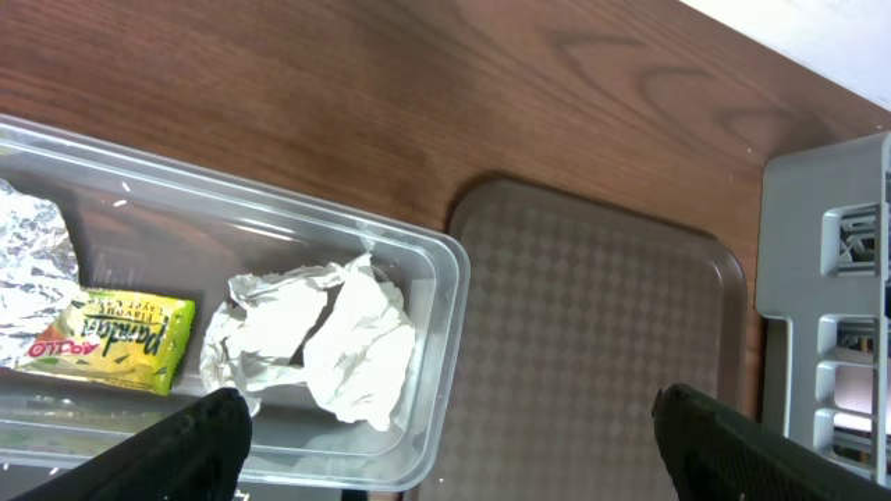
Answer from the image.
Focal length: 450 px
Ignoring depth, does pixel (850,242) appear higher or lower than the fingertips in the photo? Higher
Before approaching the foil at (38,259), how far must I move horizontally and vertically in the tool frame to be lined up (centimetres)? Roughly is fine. Left: 23 cm; down: 4 cm
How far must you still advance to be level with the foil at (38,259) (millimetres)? ~150 mm
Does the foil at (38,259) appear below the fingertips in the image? No
